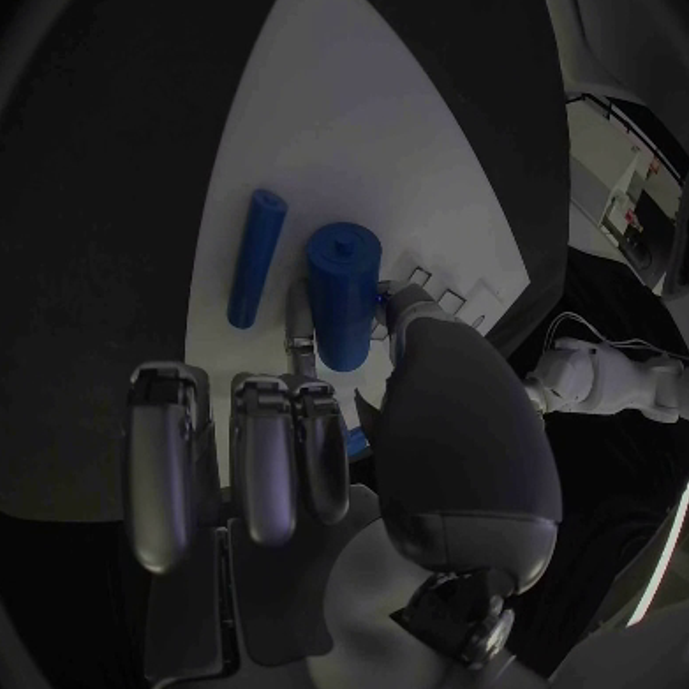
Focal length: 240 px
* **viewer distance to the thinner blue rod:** 9.2 centimetres.
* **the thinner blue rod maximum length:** 5.5 centimetres.
